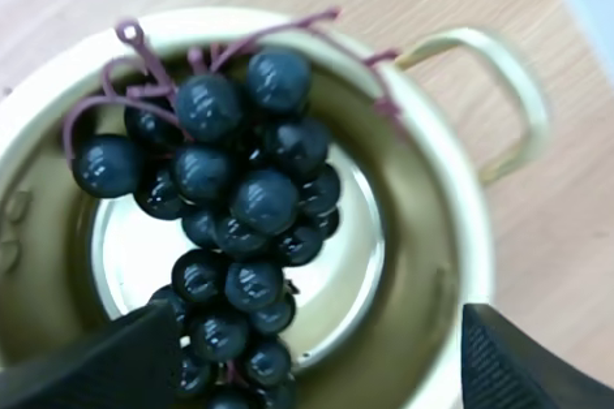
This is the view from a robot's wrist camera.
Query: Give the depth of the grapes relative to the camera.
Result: 6.3 inches.
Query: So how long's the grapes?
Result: 0.6 inches.
